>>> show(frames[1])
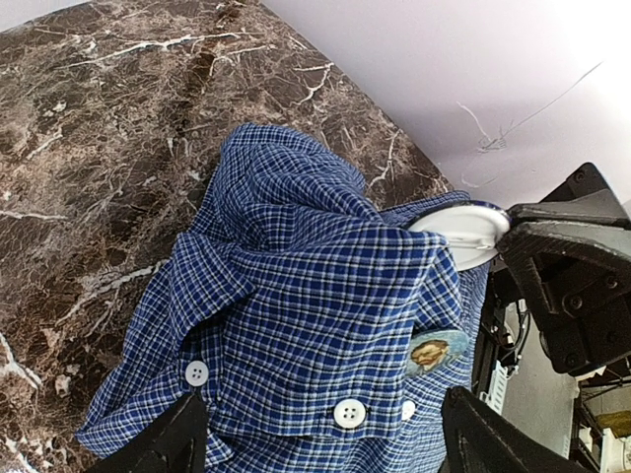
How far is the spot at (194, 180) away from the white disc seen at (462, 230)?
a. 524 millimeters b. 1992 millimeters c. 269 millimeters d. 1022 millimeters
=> c
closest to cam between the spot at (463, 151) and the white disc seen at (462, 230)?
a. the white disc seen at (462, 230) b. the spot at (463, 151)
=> a
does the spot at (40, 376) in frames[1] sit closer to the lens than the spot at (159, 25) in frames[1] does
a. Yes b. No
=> a
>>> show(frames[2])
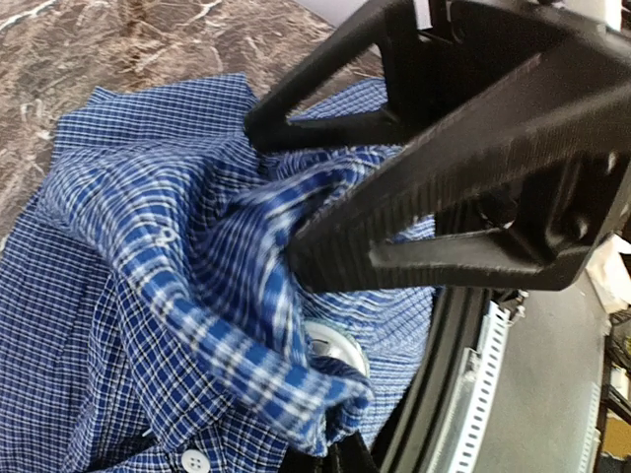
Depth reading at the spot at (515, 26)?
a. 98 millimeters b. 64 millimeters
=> b
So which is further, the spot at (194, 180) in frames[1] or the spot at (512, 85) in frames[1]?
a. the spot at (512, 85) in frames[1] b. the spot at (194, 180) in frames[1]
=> a
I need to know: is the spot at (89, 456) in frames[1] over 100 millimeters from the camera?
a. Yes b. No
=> a
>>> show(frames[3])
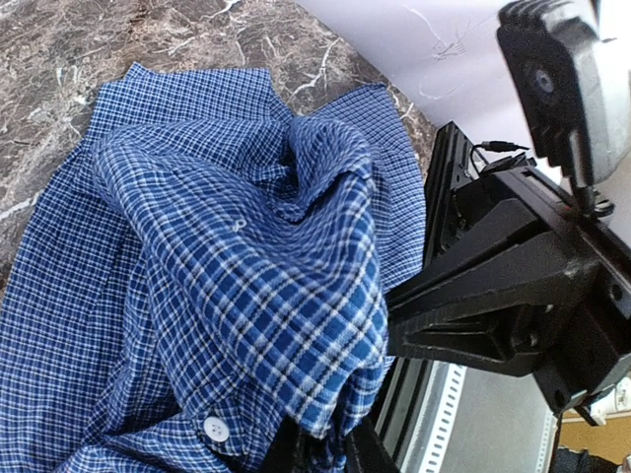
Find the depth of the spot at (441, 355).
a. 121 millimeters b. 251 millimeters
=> a
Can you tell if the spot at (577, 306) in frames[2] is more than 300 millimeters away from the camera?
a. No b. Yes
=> b
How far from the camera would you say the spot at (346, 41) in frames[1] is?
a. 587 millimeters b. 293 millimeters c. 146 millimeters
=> a
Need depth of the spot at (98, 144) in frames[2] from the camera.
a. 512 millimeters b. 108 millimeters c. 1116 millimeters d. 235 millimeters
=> d
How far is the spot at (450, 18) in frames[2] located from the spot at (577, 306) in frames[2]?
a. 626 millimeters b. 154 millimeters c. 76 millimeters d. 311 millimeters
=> a
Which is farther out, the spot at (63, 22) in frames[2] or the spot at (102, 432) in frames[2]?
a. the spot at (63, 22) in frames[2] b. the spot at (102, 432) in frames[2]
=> a
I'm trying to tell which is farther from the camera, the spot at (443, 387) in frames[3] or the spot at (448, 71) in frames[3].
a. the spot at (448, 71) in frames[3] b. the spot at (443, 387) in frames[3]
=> a
